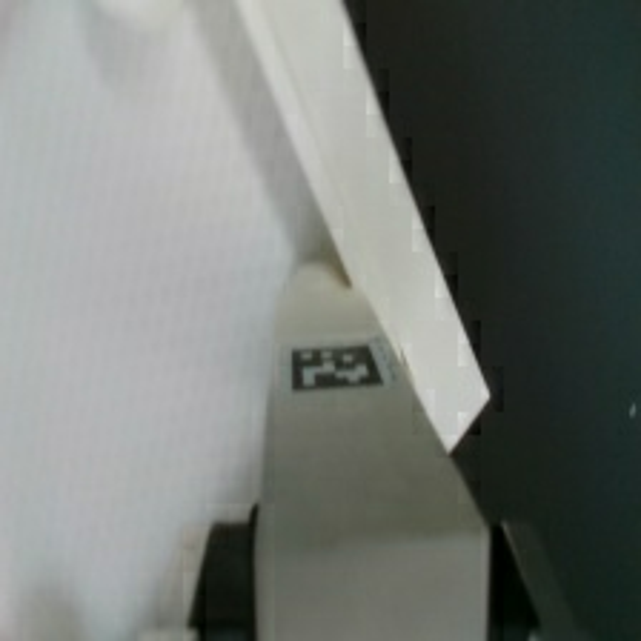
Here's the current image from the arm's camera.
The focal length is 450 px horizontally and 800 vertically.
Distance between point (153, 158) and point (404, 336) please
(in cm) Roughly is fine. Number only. 10
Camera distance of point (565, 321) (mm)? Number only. 196
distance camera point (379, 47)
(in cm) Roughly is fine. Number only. 18
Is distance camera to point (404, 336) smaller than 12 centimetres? no
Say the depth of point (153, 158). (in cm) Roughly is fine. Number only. 17
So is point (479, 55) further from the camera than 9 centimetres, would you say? yes
